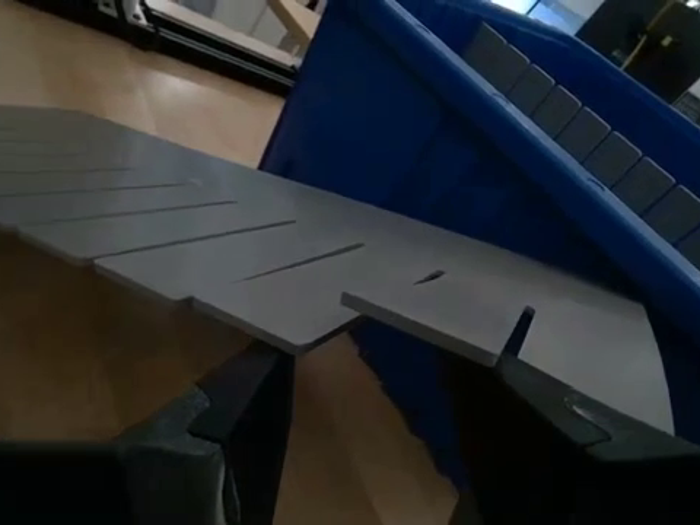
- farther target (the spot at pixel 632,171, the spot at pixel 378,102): spot at pixel 632,171
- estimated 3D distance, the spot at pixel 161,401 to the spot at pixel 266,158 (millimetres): 197
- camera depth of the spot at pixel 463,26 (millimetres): 428
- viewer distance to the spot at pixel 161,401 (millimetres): 243
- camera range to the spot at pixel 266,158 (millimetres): 360
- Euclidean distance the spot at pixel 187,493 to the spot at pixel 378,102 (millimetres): 259
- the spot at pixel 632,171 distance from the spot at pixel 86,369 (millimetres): 405
